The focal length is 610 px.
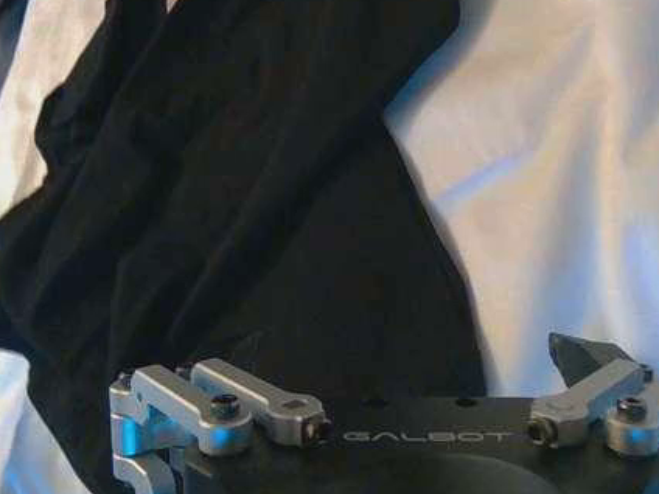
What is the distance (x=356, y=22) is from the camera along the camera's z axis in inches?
13.18

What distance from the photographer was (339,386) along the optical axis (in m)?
0.284

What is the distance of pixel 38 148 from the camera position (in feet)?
1.981

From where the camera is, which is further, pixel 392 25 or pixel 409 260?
pixel 392 25

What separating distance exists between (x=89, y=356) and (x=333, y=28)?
0.863 feet

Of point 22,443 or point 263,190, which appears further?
point 22,443

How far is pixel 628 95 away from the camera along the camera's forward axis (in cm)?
22.7

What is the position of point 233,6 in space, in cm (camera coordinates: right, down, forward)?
(-7.1, -17.8, 44.6)

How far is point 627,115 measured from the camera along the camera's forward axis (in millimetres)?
227

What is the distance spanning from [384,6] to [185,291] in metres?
0.201

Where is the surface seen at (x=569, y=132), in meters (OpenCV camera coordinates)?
(0.099, -0.047, 0.243)

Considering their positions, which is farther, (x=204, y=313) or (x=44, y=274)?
(x=44, y=274)

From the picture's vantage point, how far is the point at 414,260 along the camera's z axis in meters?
0.278

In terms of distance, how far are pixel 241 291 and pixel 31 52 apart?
0.601 metres

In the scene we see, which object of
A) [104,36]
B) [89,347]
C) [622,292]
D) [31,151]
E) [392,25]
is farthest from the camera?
[31,151]

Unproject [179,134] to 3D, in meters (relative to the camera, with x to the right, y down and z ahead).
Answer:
(-0.105, -0.080, 0.435)

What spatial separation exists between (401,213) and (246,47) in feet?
0.665

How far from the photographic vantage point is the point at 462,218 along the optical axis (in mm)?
270

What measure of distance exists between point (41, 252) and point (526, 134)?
39.1cm

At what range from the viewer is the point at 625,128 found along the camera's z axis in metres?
0.226

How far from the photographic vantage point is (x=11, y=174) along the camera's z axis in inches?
26.97

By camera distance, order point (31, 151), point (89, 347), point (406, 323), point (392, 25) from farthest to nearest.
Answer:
point (31, 151) → point (89, 347) → point (392, 25) → point (406, 323)

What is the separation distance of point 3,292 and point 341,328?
31.1cm
